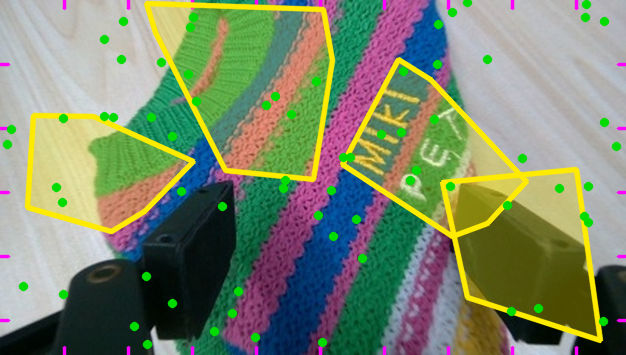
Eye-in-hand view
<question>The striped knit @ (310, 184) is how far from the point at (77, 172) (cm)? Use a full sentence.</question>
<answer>The 3D distance between the point at (77, 172) and the striped knit @ (310, 184) comes to 11.4 cm.</answer>
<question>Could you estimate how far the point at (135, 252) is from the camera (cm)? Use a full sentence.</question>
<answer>In camera coordinates, the point at (135, 252) has a depth of 9.4 cm.</answer>
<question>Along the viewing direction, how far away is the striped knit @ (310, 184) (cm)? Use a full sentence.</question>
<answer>From the viewpoint of this photo, the striped knit @ (310, 184) is 9.7 cm away.</answer>
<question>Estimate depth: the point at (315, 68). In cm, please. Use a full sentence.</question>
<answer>The point at (315, 68) lies at roughly 11.3 cm from the camera.</answer>
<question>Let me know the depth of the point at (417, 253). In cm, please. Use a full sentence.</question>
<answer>The camera's distance to the point at (417, 253) comes out to 8.8 cm.</answer>
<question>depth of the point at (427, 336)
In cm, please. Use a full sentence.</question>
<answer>The point at (427, 336) appears at a camera distance of 8.3 cm.</answer>
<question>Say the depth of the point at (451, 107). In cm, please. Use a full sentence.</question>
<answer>From the lens, the point at (451, 107) is about 10.1 cm away.</answer>
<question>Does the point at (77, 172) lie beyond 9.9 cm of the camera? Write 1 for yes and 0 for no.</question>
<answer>1</answer>
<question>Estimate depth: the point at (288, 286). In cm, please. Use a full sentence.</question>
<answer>In this image, the depth of the point at (288, 286) is roughly 8.8 cm.</answer>
